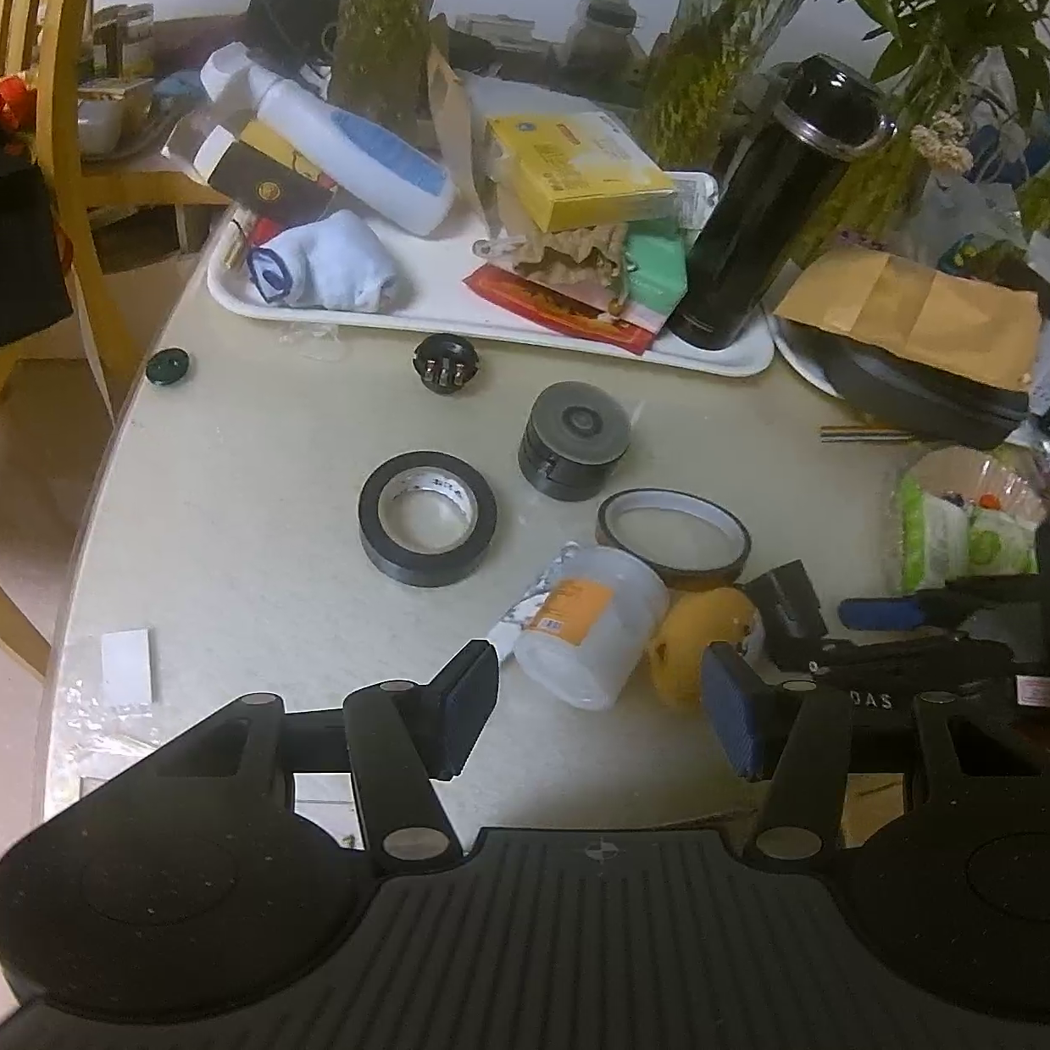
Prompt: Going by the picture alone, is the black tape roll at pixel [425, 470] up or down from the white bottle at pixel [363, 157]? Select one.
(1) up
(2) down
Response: 2

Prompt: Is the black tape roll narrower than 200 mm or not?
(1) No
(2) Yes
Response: 2

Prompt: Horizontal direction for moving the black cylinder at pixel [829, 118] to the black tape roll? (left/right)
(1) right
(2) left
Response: 2

